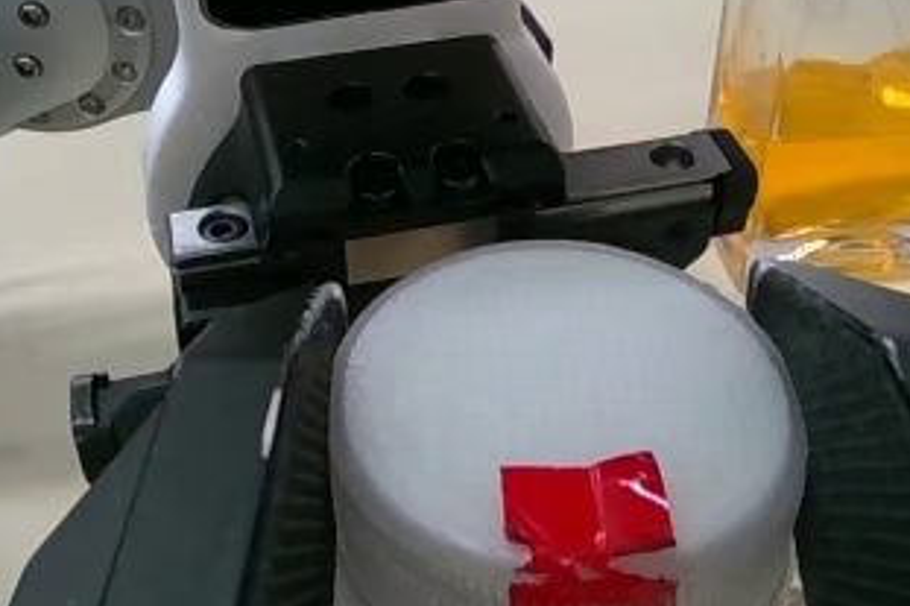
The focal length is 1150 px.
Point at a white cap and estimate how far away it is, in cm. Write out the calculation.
Position in the image: (569, 446)
Edge pixels: (335, 494), (800, 494)
Size in the image = 800 - 335 = 465 px
Physical size ≈ 3.3 cm
Distance = focal length × physical size / size in the image = 1150 × 3.3 / 465 = 8.2 cm
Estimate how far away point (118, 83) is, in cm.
23.4
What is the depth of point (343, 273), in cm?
13.2
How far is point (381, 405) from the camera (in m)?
0.087
